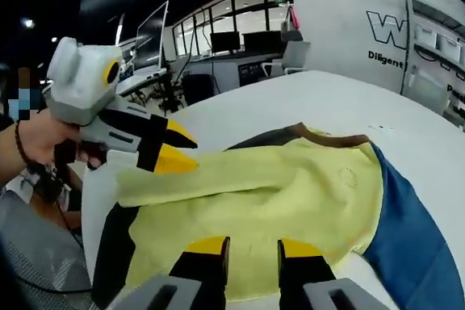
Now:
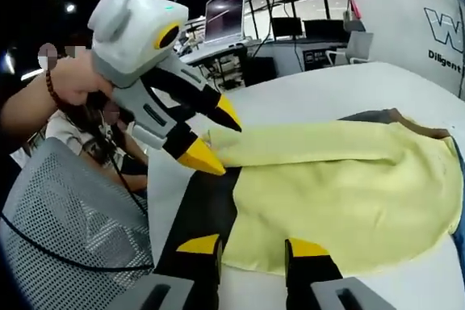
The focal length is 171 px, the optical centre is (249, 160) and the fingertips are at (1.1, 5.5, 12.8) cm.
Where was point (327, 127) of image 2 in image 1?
[215, 159]
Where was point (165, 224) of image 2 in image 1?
[93, 258]
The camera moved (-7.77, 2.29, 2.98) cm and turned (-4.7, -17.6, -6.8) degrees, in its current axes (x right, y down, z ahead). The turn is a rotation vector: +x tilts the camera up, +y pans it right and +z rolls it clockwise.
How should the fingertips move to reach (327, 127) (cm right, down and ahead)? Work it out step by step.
Match in image 1: (215, 159)
Lens distortion: too large to triangulate
Estimated depth ≈ 21.5 cm
Right of the camera ≈ 10.7 cm
Down from the camera ≈ -4.5 cm
From the fingertips = (right, down, depth) − fingertips = (10.7, -4.5, 21.5) − (1.1, 5.5, 12.8) = (9.6, -10.0, 8.7) cm
Between the fingers? no
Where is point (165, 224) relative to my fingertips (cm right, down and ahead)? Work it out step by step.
Match in image 1: (93, 258)
Lens distortion: too large to triangulate
Estimated depth ≈ 16.2 cm
Right of the camera ≈ -9.2 cm
Down from the camera ≈ 7.0 cm
From the fingertips = (right, down, depth) − fingertips = (-9.2, 7.0, 16.2) − (1.1, 5.5, 12.8) = (-10.3, 1.5, 3.4) cm
Between the fingers? no
